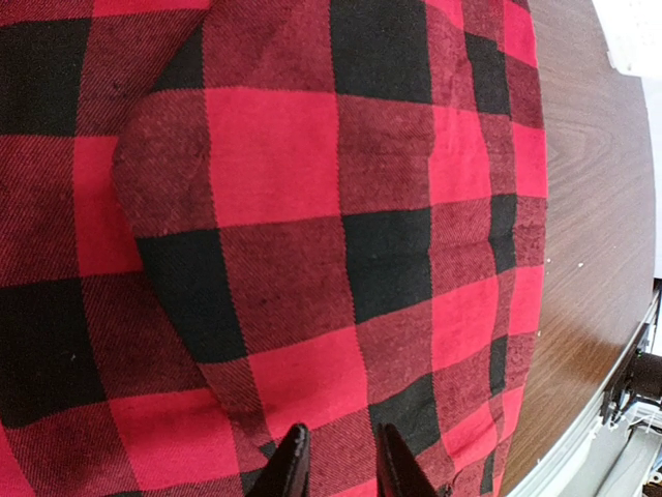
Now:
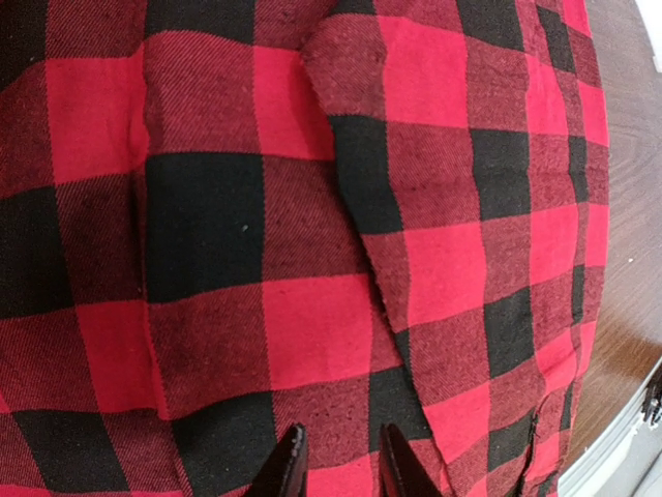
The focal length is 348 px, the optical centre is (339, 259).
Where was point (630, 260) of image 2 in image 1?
[580, 265]
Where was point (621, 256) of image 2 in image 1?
[568, 261]
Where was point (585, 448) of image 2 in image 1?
[538, 460]
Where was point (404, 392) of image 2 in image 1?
hidden
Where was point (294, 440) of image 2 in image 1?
on the gripper
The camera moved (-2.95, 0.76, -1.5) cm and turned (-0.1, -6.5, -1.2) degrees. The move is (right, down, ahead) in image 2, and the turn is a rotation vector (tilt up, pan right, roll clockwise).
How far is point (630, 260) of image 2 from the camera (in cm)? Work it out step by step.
Same point in image 1: (580, 265)
Lens distortion: too large to triangulate
Estimated depth: about 22.4 cm
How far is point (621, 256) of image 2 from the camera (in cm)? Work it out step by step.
Same point in image 1: (568, 261)
Lens distortion: too large to triangulate
Estimated depth: about 21.4 cm
